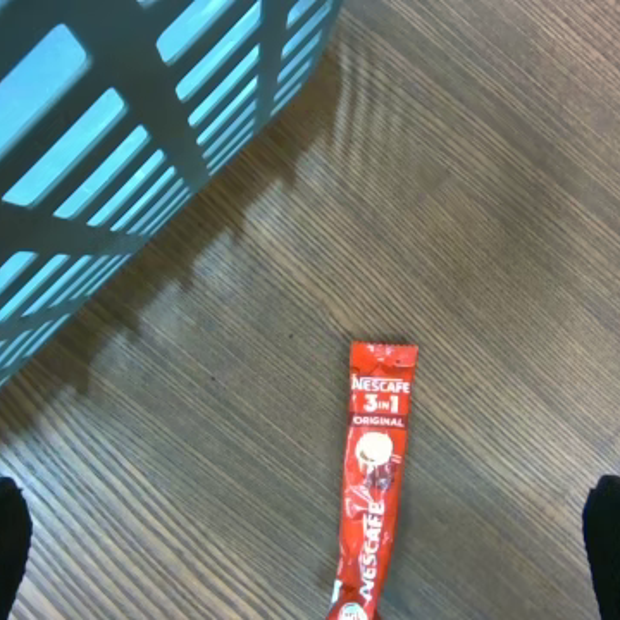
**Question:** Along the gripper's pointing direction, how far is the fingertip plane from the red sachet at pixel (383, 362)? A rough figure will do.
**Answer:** 17 cm forward.

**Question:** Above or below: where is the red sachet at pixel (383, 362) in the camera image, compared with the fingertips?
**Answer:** The red sachet at pixel (383, 362) appears above the fingertips in the camera image.

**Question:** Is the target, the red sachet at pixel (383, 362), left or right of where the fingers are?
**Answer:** For the red sachet at pixel (383, 362), it's right.

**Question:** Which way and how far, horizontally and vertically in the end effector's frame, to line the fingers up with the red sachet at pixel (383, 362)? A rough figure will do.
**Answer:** You'd move 4 cm right and 8 cm down.

